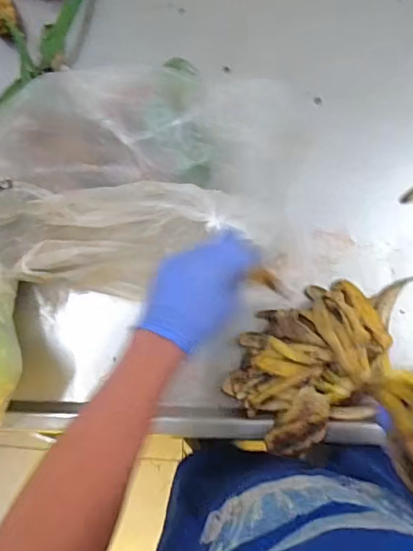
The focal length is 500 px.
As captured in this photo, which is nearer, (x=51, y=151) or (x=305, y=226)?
(x=51, y=151)

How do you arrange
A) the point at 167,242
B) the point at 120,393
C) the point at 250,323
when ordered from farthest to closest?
the point at 250,323 > the point at 167,242 > the point at 120,393

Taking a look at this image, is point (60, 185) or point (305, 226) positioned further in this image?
point (305, 226)

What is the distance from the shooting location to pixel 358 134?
73.4 centimetres

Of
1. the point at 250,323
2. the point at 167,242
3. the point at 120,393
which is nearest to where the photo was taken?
the point at 120,393

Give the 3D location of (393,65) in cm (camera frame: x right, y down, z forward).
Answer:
(26.6, -29.9, 74.4)

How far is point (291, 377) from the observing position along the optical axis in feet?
2.11

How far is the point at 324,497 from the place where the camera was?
0.39 metres

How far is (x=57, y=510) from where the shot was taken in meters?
0.35

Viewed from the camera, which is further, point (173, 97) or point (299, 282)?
point (299, 282)

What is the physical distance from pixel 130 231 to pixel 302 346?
0.26 m

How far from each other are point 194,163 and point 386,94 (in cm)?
32.0

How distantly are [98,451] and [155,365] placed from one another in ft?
0.31

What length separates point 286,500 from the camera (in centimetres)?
38.8

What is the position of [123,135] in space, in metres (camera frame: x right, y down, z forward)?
(-0.103, -0.172, 0.611)

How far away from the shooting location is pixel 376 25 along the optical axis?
2.477 feet

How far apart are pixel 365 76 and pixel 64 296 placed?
0.54m

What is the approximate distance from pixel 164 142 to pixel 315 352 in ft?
1.07

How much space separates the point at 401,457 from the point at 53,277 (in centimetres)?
42.3

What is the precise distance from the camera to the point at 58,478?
14.30 inches

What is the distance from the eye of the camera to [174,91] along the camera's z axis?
619 mm

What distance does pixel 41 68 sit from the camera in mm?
701

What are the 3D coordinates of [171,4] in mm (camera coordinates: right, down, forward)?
(-52, -396, 738)
